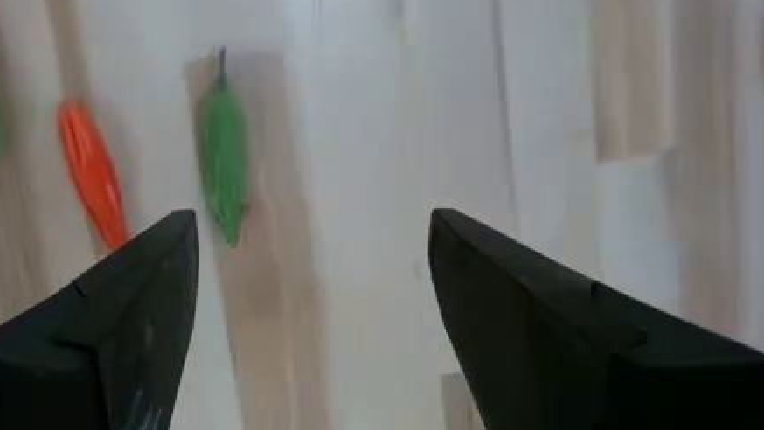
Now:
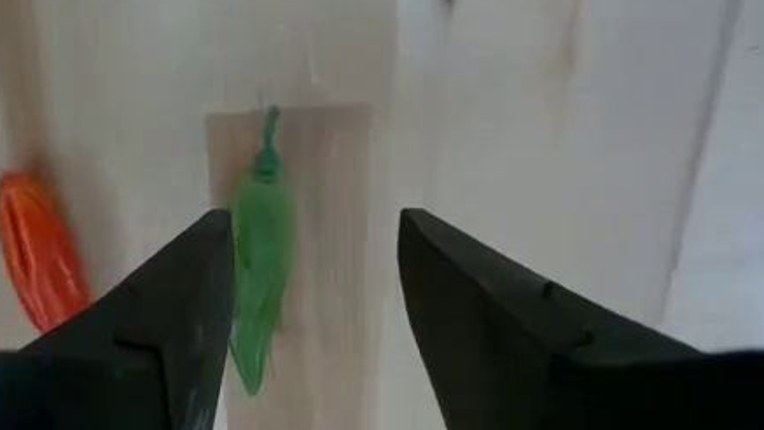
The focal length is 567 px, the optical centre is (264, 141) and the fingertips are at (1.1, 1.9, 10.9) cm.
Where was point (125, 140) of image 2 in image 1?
[133, 78]
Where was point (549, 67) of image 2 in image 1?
[389, 17]
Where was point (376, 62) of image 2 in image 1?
[280, 20]
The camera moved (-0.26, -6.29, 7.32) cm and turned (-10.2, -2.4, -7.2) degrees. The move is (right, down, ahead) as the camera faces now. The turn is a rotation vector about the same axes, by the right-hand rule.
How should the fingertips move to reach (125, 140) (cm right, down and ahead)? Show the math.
In image 1: (133, 78)
Lens distortion: small
Without the rotation = (133, 78) rotated by (10.2, 2.4, 7.2) degrees = (169, -41)
Shift in y = -41 - 140 = -181 px
Pixels from centre = -41 - 141 = -182 px
Depth = (focal length × move down - pixels from centre × move ahead) / shift = (567 × (-6.29) - (-182) × 7.32) / (-181) = (-3566.43 - (-1332.24)) / (-181) = -2234.19 / (-181) = 12.3 cm
Right of the camera = (x - centre x) × depth / focal length = (125 - 264) × 12.3 / 567 = -3.0 cm
Down from the camera = (y - centre y) × depth / focal length = (140 - 141) × 12.3 / 567 = 0.0 cm
Offset = (right, down, depth) - fingertips = (-3.0, 0.0, 12.3) - (1.1, 1.9, 10.9) = (-4.1, -1.9, 1.4) cm
Is that point where the fingertips would close? no
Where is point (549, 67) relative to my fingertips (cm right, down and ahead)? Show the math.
In image 1: (389, 17)
Lens distortion: small
Without the rotation = (389, 17) rotated by (10.2, 2.4, 7.2) degrees = (444, -76)
Shift in y = -76 - 67 = -143 px
Pixels from centre = -76 - 141 = -217 px
Depth = (focal length × move down - pixels from centre × move ahead) / shift = (567 × (-6.29) - (-217) × 7.32) / (-143) = (-3566.43 - (-1588.44)) / (-143) = -1977.99 / (-143) = 13.8 cm
Right of the camera = (x - centre x) × depth / focal length = (549 - 264) × 13.8 / 567 = 6.9 cm
Down from the camera = (y - centre y) × depth / focal length = (67 - 141) × 13.8 / 567 = -1.8 cm
Offset = (right, down, depth) - fingertips = (6.9, -1.8, 13.8) - (1.1, 1.9, 10.9) = (5.8, -3.7, 2.9) cm
Is that point where the fingertips would close? no
